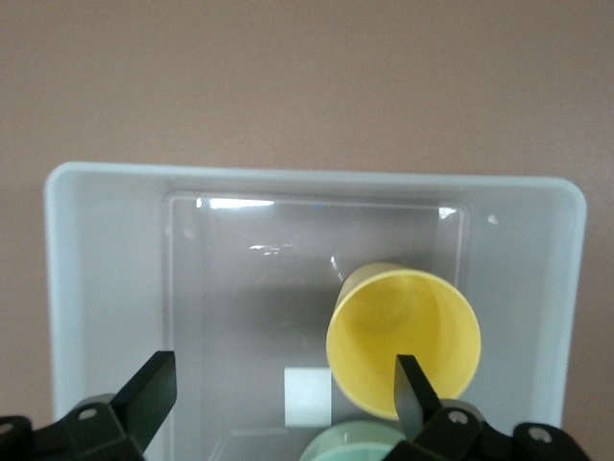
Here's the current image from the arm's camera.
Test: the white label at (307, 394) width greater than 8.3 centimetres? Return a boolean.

False

